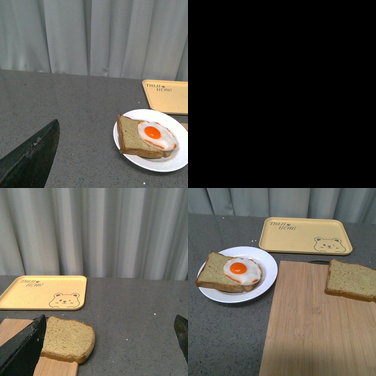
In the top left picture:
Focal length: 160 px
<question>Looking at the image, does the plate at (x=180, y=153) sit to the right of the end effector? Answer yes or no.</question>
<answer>Yes</answer>
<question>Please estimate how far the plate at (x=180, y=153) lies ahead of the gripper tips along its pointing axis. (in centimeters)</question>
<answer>About 17.9 centimeters</answer>
